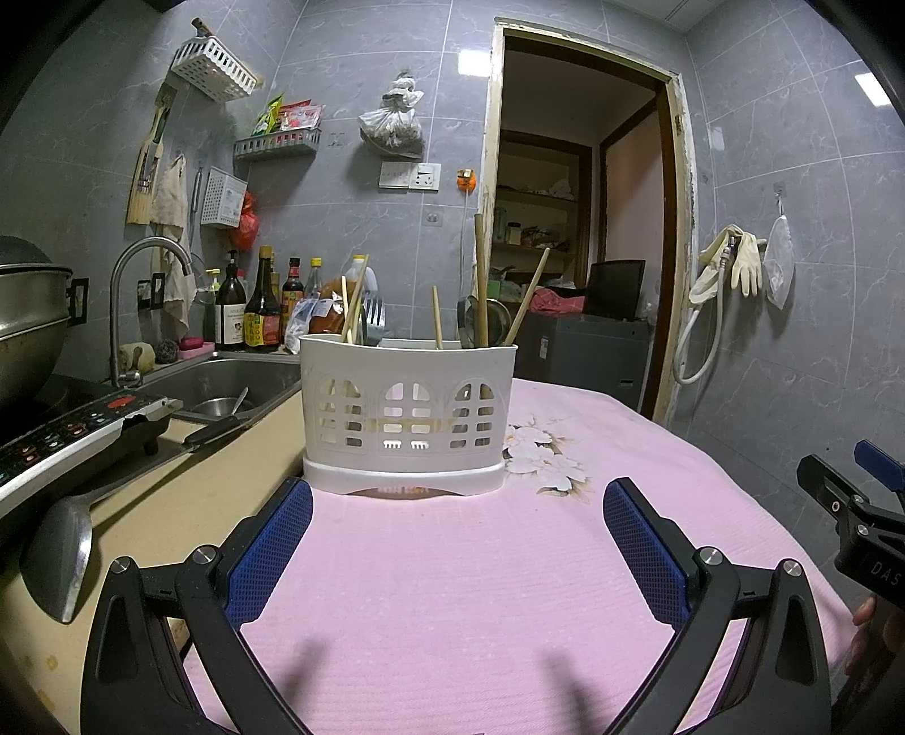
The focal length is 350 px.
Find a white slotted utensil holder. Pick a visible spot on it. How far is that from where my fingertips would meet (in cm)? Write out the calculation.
Where the fingertips would meet: pixel (454, 472), depth ≈ 13.1 cm
White slotted utensil holder: pixel (405, 416), depth ≈ 26.8 cm
Forward = object depth − fingertip depth = 26.8 − 13.1 = 13.7 cm
Right of the fingertips ≈ -3.8 cm
Down from the fingertips ≈ -0.8 cm
Total distance = √(forward² + right² + down²) = √(13.7² + (-3.8)² + (-0.8)²) = 14.2 cm
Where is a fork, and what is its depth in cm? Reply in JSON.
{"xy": [372, 320], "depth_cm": 32.4}
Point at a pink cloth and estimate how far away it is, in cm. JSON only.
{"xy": [453, 594], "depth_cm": 17.6}
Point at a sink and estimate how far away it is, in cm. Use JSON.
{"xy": [227, 385], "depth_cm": 69.9}
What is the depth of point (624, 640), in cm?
13.6
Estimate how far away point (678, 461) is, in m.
0.370
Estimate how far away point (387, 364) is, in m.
0.255
